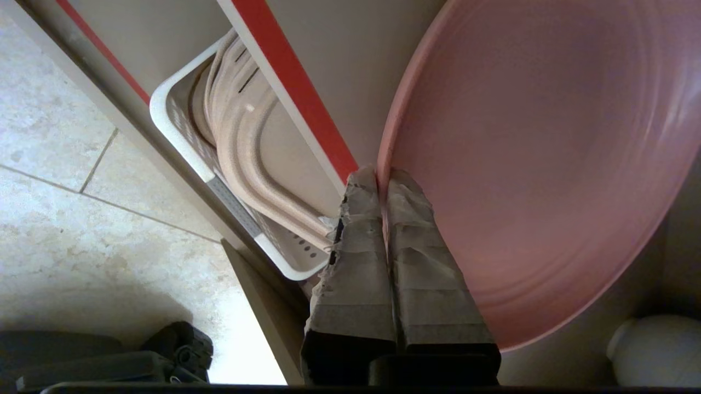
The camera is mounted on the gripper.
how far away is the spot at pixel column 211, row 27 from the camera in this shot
Approx. 45.9cm
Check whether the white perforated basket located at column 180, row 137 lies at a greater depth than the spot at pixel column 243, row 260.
No
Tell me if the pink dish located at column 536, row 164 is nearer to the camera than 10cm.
No
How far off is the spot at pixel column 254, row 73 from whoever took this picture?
Approx. 21.9cm
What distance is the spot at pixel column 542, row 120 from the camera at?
Approx. 18.5cm
